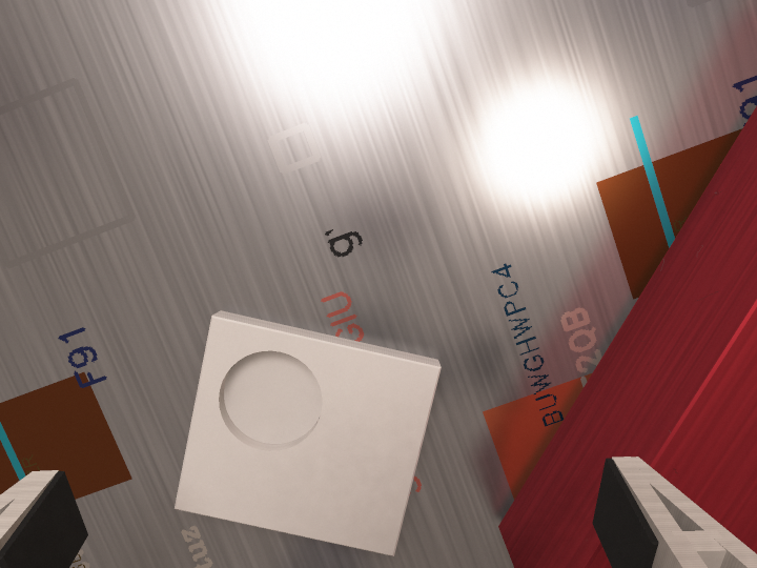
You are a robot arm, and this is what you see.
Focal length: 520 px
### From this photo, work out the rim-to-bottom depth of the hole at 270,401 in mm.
5

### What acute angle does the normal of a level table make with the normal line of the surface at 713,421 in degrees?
0

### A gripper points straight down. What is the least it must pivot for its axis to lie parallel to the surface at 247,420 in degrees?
90

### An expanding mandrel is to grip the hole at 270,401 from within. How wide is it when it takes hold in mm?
28

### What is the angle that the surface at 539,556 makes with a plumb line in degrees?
0

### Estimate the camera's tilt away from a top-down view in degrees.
7

